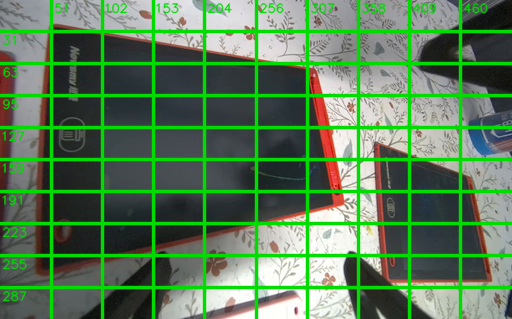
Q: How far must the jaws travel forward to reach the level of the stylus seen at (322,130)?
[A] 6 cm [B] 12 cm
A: B
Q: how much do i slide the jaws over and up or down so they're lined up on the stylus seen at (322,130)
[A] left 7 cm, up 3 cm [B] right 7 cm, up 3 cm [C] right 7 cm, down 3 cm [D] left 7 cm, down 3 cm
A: B
